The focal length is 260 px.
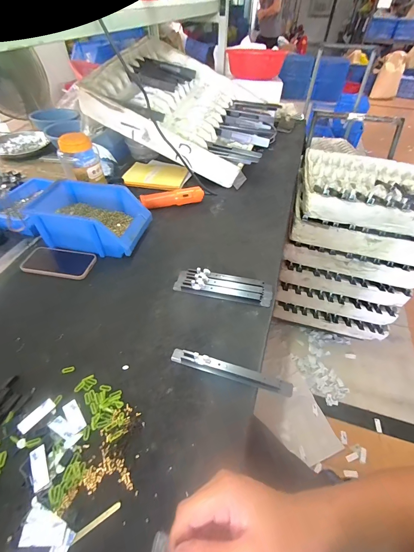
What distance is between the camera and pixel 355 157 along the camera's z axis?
1096 millimetres

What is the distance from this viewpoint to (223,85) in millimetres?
1028

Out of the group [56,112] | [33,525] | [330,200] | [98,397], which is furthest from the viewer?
[56,112]

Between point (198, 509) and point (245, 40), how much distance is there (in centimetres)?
161.7

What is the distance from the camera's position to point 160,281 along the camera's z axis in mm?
578

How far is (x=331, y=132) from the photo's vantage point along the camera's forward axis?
7.511 ft

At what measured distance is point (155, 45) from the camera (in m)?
0.96

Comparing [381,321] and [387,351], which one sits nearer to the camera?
[381,321]

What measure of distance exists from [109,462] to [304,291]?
0.92 metres

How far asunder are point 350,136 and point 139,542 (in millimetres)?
2760

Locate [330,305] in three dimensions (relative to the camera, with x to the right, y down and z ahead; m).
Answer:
(0.507, 0.120, 1.075)

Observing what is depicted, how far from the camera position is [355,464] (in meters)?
0.95

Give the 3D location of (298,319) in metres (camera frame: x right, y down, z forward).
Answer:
(0.402, 0.191, 1.156)

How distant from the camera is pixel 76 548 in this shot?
1.004 feet

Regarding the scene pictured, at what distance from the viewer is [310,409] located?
1.06 m

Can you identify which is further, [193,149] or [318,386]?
[318,386]

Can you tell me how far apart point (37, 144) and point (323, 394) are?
1558mm

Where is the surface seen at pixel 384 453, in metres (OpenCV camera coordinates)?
(0.649, 0.649, 0.959)

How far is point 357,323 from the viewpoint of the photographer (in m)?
1.09

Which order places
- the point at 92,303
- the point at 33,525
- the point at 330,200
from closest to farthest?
the point at 33,525 → the point at 92,303 → the point at 330,200

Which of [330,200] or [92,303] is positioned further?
[330,200]

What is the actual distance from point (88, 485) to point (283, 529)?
0.26 metres

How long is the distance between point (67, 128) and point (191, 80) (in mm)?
514
